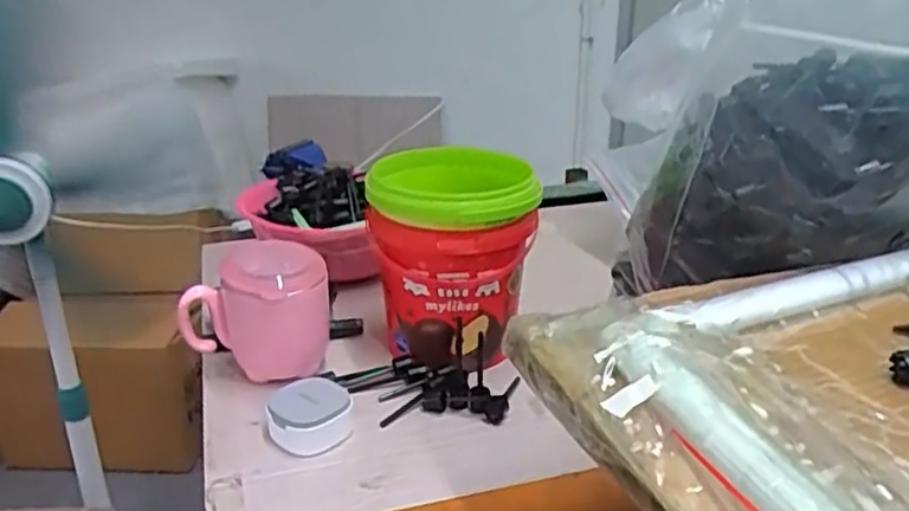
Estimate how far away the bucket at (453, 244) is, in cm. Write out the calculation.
Endpoints: (467, 147), (467, 368)
Actual size ≈ 18.3 cm
Size in pixels = 368 - 147 = 221 px
Focal length ≈ 750 px
Depth = focal length × actual size / size in pixels = 750 × 18.3 / 221 = 62.1 cm
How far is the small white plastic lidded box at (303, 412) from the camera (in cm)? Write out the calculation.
Endpoints: (266, 416), (351, 416)
Actual size ≈ 5.9 cm
Size in pixels = 351 - 266 = 85 px
Depth = focal length × actual size / size in pixels = 750 × 5.9 / 85 = 52.1 cm
